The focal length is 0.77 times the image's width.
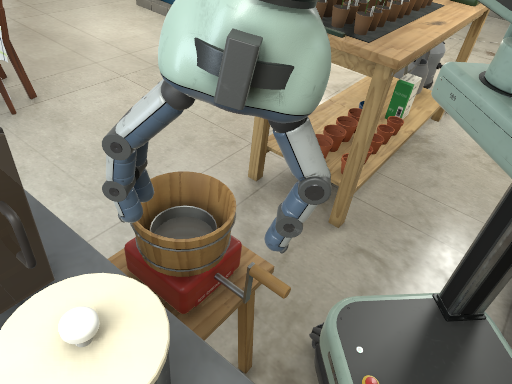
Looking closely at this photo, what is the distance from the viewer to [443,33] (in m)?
1.68

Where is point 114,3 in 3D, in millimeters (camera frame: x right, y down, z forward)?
(-1500, -1998, 4239)

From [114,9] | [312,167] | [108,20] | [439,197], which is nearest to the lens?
[312,167]

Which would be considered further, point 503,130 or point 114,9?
point 114,9

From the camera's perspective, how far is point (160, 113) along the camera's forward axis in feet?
0.70

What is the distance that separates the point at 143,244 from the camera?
81.2 centimetres

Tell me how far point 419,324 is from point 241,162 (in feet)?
4.29

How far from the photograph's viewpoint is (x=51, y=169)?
2037 mm

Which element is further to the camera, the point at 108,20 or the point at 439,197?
the point at 108,20

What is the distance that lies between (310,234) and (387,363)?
800mm

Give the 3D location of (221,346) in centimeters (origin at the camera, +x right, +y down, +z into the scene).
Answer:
(-12.0, 53.9, 139.6)

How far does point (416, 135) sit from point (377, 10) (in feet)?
4.41

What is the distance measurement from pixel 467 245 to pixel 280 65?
2.03 m

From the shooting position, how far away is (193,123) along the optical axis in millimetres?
2526

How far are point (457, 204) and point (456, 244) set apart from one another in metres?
0.33

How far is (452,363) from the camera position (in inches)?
45.33

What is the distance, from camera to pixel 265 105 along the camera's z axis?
7.93 inches

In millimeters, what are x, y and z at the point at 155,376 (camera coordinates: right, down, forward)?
(-75, 138, 298)

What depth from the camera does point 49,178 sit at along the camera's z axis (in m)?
1.98

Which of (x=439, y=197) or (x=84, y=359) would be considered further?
(x=439, y=197)

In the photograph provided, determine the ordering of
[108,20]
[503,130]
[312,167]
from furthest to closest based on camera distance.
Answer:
[108,20]
[503,130]
[312,167]

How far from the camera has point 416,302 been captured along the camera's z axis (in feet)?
4.28

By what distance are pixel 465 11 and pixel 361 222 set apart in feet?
3.88
